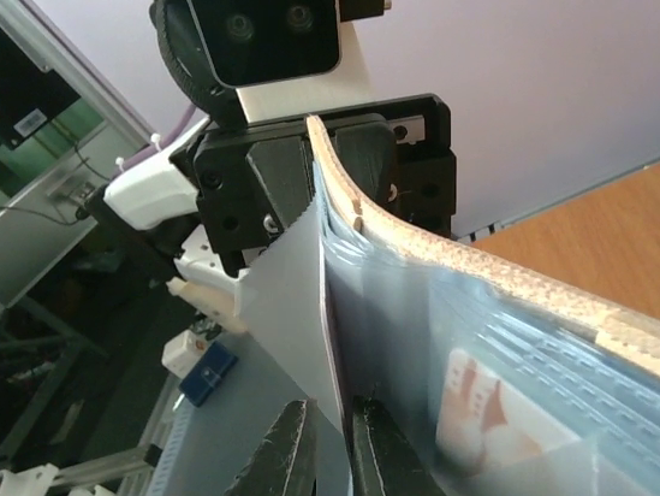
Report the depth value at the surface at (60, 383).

330.8 cm

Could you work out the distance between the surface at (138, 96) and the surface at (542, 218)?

58.5 cm

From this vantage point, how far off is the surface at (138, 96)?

67.7 cm

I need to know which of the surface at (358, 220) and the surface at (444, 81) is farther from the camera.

The surface at (444, 81)

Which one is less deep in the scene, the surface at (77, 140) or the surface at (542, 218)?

The surface at (542, 218)

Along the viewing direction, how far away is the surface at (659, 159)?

63.1 cm

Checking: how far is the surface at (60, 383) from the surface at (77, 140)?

308.8 cm

